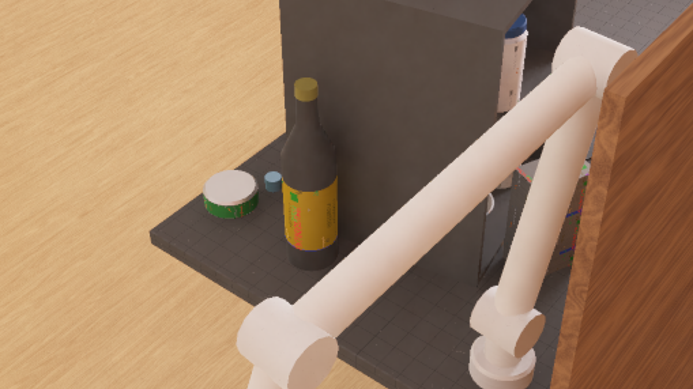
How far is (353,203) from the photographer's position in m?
1.462

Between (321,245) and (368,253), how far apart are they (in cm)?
49.4

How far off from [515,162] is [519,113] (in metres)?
0.054

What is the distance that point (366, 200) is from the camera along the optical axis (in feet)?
4.740

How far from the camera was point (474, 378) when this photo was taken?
130.6 centimetres

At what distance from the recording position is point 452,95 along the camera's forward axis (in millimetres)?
1256

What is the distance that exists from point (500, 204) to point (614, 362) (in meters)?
0.387

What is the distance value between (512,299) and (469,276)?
21.2 cm

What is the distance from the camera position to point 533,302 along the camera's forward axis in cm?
123.1

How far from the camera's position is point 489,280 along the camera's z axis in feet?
4.755

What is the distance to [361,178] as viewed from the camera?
4.672ft

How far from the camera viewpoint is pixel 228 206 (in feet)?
5.020

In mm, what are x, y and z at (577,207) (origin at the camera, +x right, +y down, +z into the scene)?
(318, 18, 1396)

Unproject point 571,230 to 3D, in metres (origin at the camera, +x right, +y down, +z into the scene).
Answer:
(0.314, 0.050, 1.420)

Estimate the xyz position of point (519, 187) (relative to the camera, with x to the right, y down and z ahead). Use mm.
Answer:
(235, -10, 1378)

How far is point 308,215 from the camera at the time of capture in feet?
4.581
